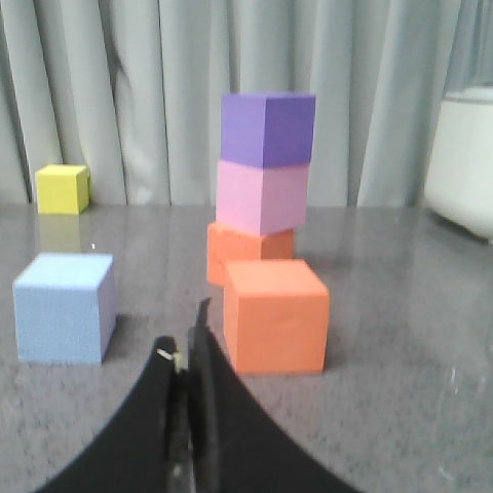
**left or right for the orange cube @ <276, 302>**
Right.

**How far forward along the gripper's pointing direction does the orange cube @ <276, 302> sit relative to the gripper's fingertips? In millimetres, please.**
203 mm.

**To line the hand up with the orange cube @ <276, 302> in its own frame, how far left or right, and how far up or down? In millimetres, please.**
Right: 62 mm, down: 90 mm.

